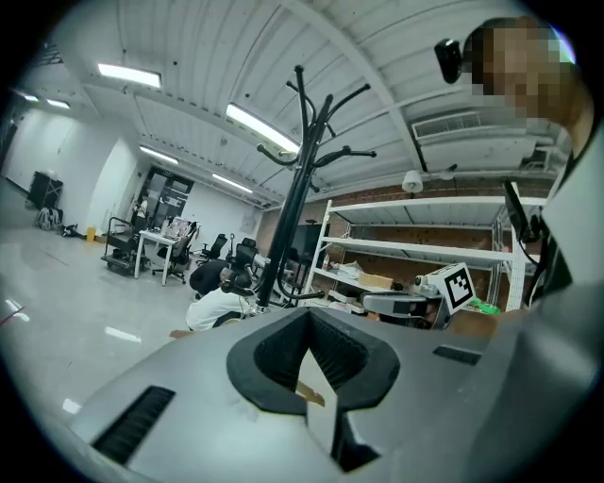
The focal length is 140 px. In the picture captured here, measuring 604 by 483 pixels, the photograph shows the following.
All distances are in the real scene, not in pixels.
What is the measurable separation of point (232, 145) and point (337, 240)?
286.5 cm

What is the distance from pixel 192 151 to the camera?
2.862m

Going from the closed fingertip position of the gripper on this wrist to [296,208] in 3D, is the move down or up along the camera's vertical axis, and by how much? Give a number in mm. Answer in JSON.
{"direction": "up", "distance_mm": 125}

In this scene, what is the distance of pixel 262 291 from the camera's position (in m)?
0.301

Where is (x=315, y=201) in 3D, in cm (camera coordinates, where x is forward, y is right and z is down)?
(342.2, 31.1, -93.6)

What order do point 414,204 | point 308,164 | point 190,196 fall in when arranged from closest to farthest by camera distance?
point 308,164 < point 414,204 < point 190,196

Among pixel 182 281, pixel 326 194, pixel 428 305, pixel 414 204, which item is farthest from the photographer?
pixel 326 194

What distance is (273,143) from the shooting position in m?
2.255

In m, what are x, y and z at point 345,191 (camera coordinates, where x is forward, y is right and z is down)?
(2.678, 0.848, -0.941)

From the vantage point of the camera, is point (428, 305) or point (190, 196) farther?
point (190, 196)

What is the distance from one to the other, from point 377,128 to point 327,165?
1.198 m

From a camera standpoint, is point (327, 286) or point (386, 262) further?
point (327, 286)

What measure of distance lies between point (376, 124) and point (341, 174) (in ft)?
4.312

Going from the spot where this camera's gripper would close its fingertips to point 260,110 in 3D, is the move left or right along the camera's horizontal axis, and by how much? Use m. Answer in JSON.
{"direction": "left", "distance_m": 0.619}

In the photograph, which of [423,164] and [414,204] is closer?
[414,204]

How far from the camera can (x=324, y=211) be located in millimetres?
3085

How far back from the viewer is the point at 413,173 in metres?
1.164

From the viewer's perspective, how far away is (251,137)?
2.077 metres

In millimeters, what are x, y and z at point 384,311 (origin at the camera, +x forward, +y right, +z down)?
(203, 135, 121)

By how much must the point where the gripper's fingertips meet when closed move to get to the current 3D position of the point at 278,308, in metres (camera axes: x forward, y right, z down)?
(2.466, -0.476, 1.280)

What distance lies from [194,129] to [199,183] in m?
2.645

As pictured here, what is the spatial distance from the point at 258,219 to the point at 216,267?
12.522ft

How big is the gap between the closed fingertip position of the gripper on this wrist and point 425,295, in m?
0.231

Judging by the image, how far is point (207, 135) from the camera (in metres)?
2.217

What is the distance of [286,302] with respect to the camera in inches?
110.86

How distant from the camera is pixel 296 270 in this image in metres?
2.727

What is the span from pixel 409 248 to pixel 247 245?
3.123m
